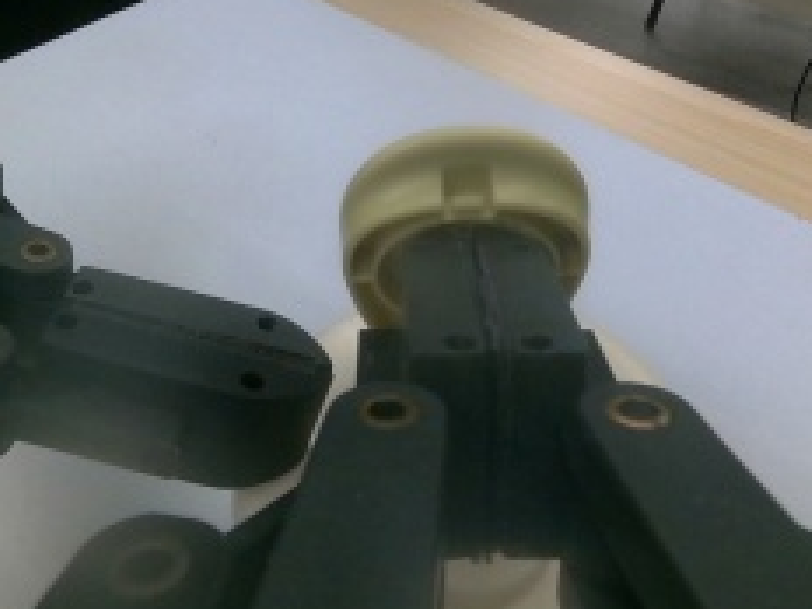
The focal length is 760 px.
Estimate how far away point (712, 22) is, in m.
1.729
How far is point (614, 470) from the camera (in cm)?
7.5
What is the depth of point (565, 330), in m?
0.103
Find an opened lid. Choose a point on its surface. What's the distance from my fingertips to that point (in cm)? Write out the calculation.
Where the fingertips would meet: pixel (457, 299), depth ≈ 11.2 cm
Opened lid: pixel (463, 197), depth ≈ 14.0 cm
Forward = object depth - fingertip depth = 14.0 - 11.2 = 2.8 cm
Right of the fingertips ≈ 0.3 cm
Down from the fingertips ≈ -1.7 cm
Distance = √(forward² + right² + down²) = √(2.8² + 0.3² + (-1.7)²) = 3.3 cm
